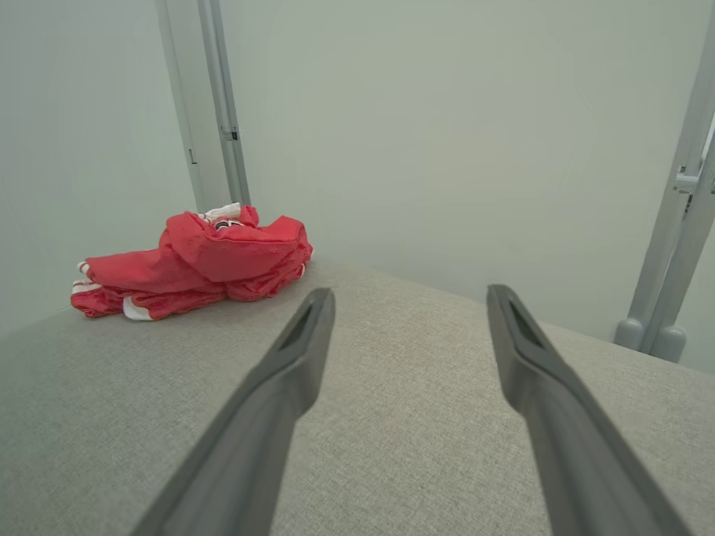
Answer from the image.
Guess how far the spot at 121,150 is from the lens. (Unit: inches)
The camera depth at the spot at 121,150 is 30.3in.

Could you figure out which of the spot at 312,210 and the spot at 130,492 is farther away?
Of the two, the spot at 312,210 and the spot at 130,492, the farther is the spot at 312,210.

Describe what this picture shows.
Two grey gripper fingers point across a speckled grey surface toward a crumpled red and white garment, with pale panels and metal posts behind.

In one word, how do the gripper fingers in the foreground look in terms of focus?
Blurry

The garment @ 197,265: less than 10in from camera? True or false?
false

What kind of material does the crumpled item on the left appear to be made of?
It appears to be made of soft fabric.

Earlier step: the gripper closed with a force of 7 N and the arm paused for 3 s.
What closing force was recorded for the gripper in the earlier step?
7 N

